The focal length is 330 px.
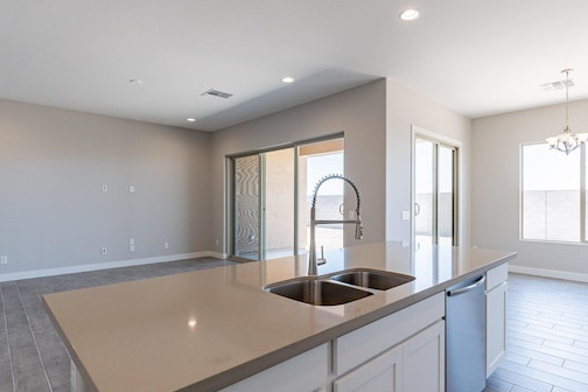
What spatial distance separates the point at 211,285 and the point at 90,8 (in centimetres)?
274

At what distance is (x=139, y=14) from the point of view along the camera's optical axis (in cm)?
297

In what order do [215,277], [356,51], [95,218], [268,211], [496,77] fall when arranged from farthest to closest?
[268,211]
[95,218]
[496,77]
[356,51]
[215,277]

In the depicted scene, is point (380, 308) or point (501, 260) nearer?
point (380, 308)

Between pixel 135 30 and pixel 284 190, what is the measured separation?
4.75m

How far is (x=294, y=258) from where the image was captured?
85.2 inches

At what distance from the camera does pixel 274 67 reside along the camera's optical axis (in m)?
4.04

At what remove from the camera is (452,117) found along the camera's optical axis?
5.81m

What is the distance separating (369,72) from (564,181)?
3.94m

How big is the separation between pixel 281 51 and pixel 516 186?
481 cm

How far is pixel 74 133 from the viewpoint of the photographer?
237 inches

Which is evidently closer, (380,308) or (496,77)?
(380,308)

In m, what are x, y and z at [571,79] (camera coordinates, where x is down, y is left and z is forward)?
(-1.51, -3.62, 4.26)

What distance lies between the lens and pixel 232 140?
281 inches

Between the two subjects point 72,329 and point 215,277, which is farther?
point 215,277

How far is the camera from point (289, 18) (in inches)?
117

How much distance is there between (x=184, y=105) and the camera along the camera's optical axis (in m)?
5.71

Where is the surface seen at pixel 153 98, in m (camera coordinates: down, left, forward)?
(-1.51, 2.18, 5.32)

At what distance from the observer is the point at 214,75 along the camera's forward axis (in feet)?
14.2

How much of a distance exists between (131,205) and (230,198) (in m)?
1.96

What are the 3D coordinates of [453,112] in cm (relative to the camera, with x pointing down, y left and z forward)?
(-147, -284, 585)

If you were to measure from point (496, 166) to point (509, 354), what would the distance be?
4299 mm

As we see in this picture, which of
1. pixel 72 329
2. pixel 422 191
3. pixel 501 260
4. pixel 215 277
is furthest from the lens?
pixel 422 191
